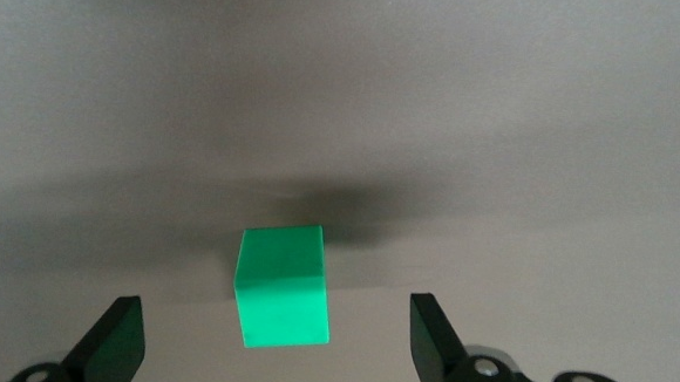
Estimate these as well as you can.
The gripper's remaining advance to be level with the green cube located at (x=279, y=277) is 17 mm.
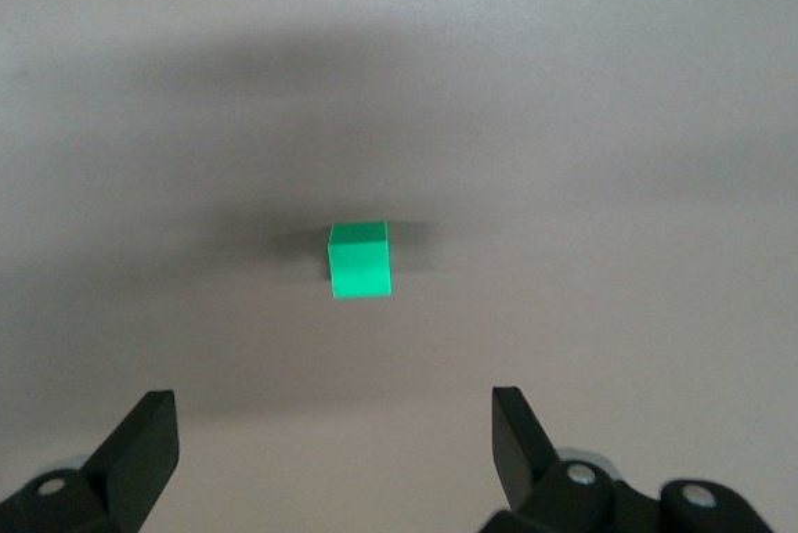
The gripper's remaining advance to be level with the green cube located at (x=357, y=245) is 158 mm.
